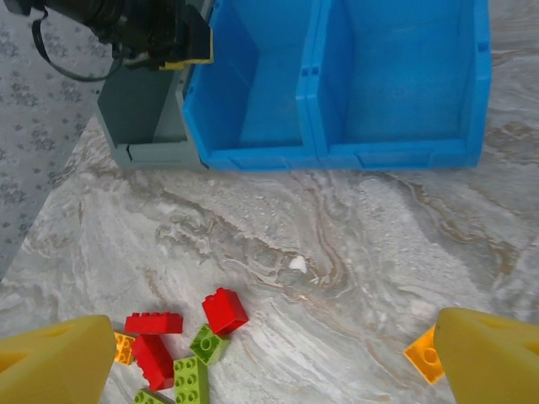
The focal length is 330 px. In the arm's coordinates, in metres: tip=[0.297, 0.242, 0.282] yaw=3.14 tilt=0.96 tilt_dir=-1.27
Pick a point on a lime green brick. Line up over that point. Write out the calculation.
Lime green brick: pixel (191, 386)
Going straight down, the gripper lands at: (384, 349)
Offset right in the picture ≈ -0.203 m
Offset up in the picture ≈ -0.031 m
Picture right, in the arm's axes = (cos(yaw), sin(yaw)) = (cos(3.14), sin(3.14)) = (-1.000, 0.002)
Picture up, in the arm's axes = (-sin(yaw), cos(yaw)) = (-0.002, -1.000)
Move = offset right × picture right + offset up × picture up = -0.203 × (-1.000, 0.002) + (-0.031) × (-0.002, -1.000) = (0.203, 0.031) m
Goal = tip + move = (0.297, 0.242) + (0.203, 0.031) = (0.500, 0.273) m
Length of the move = √(0.203² + 0.031²) = 0.205 m
Already lined up (within 0.02 m)? 0.205 ≥ 0.02, so no
